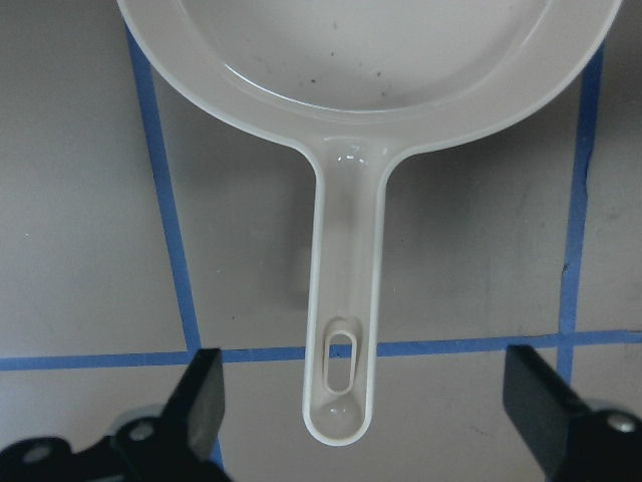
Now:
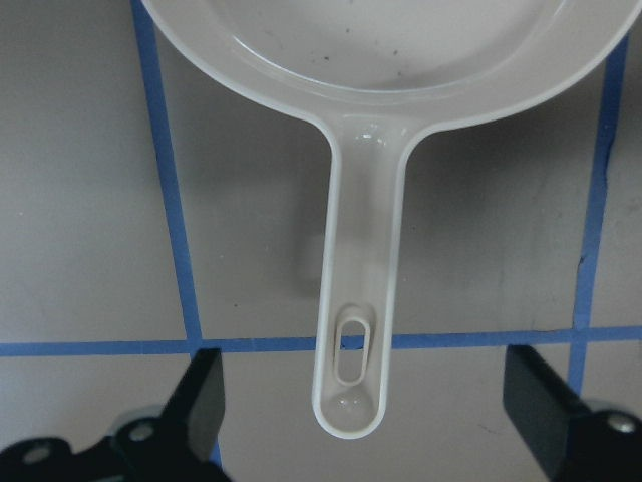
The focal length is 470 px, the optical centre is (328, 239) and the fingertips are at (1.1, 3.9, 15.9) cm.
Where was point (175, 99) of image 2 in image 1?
[170, 124]
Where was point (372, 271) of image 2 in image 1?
[356, 286]
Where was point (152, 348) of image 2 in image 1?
[155, 360]
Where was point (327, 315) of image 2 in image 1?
[315, 329]
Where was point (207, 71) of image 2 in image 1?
[197, 103]
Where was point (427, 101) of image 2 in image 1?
[408, 121]
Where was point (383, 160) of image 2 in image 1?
[365, 179]
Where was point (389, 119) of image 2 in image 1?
[370, 141]
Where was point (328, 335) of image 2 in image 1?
[316, 348]
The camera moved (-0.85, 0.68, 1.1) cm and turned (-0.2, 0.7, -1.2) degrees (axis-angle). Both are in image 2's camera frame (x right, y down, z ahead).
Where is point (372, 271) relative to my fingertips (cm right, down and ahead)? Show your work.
Match in image 1: (356, 286)
Lens distortion: small
With the camera's turn undone = (356, 286) rotated by (0.2, -0.7, 1.2) degrees = (349, 285)
Disparity in x = 349 - 372 = -23 px
Pixels from centre = 349 - 328 = 21 px
Depth = (focal length * move right - pixels from centre * move ahead) / disparity = (470 * (-0.85) - 21 * 1.1) / (-23) = (-399.5 - 23.1) / (-23) = -422.6 / (-23) = 18.4 cm
Right of the camera = (x - centre x) * depth / focal length = (372 - 328) * 18.4 / 470 = 1.7 cm
Down from the camera = (y - centre y) * depth / focal length = (271 - 239) * 18.4 / 470 = 1.3 cm
From the fingertips = (right, down, depth) - fingertips = (1.7, 1.3, 18.4) - (1.1, 3.9, 15.9) = (0.6, -2.6, 2.5) cm
Between the fingers? no
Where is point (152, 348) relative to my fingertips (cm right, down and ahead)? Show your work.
Match in image 1: (155, 360)
Lens distortion: small
With the camera's turn undone = (155, 360) rotated by (0.2, -0.7, 1.2) degrees = (146, 355)
Disparity in y = 355 - 348 = 7 px, too small to triangulate
Depth: about 29.8 cm
Right of the camera = (x - centre x) * depth / focal length = (152 - 328) * 29.8 / 470 = -11.2 cm
Down from the camera = (y - centre y) * depth / focal length = (348 - 239) * 29.8 / 470 = 6.9 cm
From the fingertips = (right, down, depth) - fingertips = (-11.2, 6.9, 29.8) - (1.1, 3.9, 15.9) = (-12.3, 3.0, 13.9) cm
Between the fingers? no
